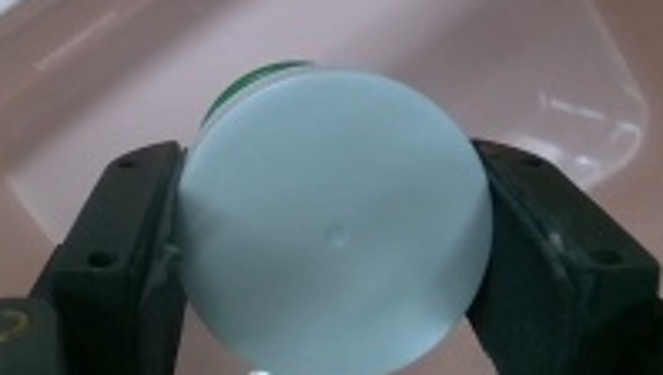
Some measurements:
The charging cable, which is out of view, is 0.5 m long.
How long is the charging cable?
0.5 m

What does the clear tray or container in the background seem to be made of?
Clear plastic

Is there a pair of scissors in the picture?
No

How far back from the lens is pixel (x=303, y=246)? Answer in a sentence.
From the viewpoint of this photo, pixel (x=303, y=246) is 85 millimetres away.

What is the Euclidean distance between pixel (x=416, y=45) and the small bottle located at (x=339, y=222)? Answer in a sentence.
Taking depth into account, pixel (x=416, y=45) and the small bottle located at (x=339, y=222) are 181 millimetres apart.

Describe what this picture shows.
Two dark gripper fingers hold a round, pale blue object with a bit of green showing behind it, above a translucent tray on a pinkish-brown surface.

